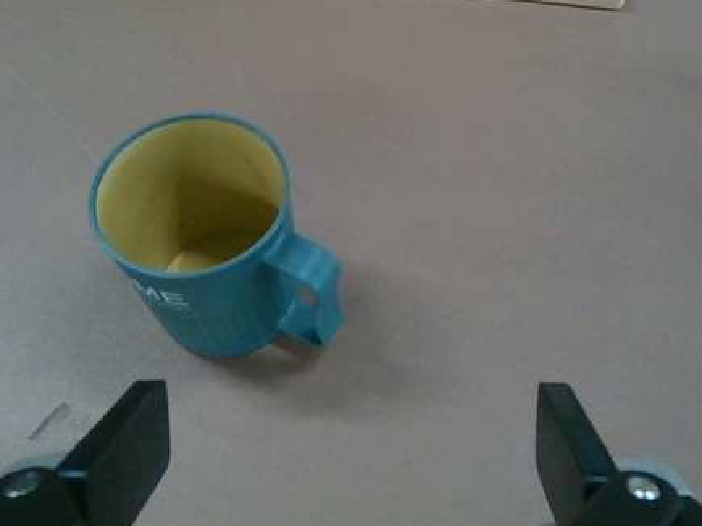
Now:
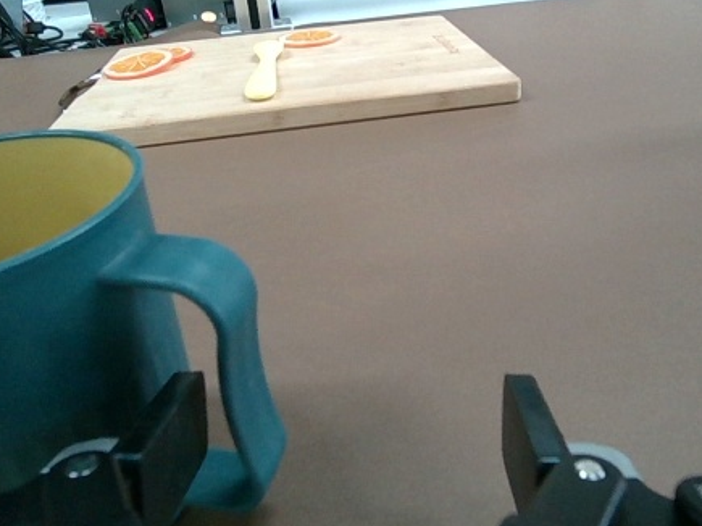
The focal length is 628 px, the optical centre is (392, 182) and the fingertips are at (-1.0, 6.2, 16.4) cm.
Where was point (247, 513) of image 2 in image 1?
[313, 347]
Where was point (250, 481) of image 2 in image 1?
[317, 338]
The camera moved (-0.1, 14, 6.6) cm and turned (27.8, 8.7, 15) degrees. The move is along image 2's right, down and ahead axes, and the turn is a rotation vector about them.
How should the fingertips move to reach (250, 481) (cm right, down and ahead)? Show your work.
Same point in image 1: (317, 338)
Lens distortion: small
Corrected for the turn = (317, 338) rotated by (-27.8, -8.7, -15) degrees = (286, 789)
Shift in y = 789 - 481 = 308 px
Pixels from centre = 789 - 182 = 607 px
Depth = (focal length · move down - pixels from centre · move ahead) / shift = (628 · 14 - 607 · 6.6) / 308 = (8792 - 4006.2) / 308 = 4785.8 / 308 = 15.5 cm
Right of the camera = (x - centre x) · depth / focal length = (250 - 392) · 15.5 / 628 = -3.5 cm
Down from the camera = (y - centre y) · depth / focal length = (481 - 182) · 15.5 / 628 = 7.4 cm
From the fingertips = (right, down, depth) - fingertips = (-3.5, 7.4, 15.5) - (-1.0, 6.2, 16.4) = (-2.5, 1.2, -0.9) cm
Would the fingertips close on that exact spot? maybe
